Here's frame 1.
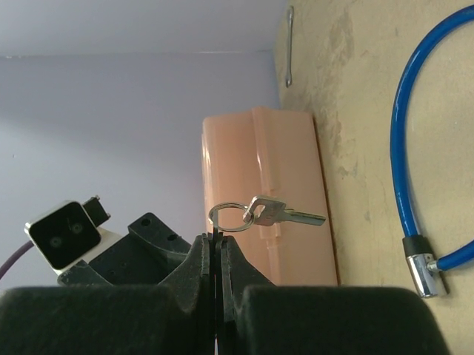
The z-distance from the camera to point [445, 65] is 11.9 inches.
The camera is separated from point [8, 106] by 32.0 inches.
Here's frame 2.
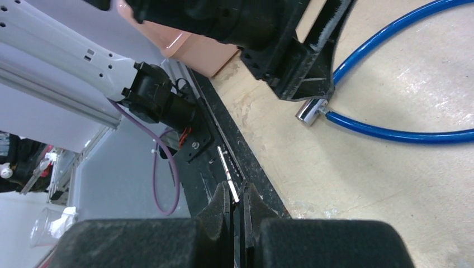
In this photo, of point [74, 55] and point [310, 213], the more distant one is point [74, 55].
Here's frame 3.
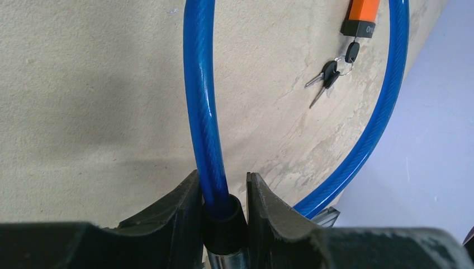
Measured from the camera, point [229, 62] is 7.1 inches away.
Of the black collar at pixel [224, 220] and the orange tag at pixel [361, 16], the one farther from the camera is the orange tag.
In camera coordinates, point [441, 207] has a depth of 20.8 inches.
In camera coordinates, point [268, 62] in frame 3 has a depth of 8.2 inches.
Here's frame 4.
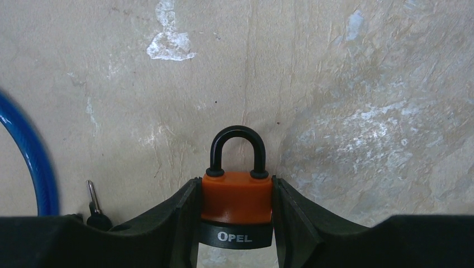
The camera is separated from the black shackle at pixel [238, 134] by 5.5 inches.
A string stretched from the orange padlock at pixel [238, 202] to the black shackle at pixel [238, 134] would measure 1.5 inches.
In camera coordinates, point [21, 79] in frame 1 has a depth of 32.9 inches.
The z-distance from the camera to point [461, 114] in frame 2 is 9.0 inches.
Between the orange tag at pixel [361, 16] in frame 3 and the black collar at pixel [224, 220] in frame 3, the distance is 9.9 inches.
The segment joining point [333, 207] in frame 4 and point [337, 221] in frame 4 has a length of 4.0 inches.
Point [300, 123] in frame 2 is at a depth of 13.4 inches.
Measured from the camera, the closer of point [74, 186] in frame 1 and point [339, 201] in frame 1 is point [339, 201] in frame 1.
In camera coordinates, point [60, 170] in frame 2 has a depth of 42.2 inches.
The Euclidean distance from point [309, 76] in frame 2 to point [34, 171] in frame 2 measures 61.1 inches.
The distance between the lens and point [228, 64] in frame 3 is 7.1 inches.
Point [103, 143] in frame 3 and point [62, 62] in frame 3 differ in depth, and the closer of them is point [62, 62] in frame 3.
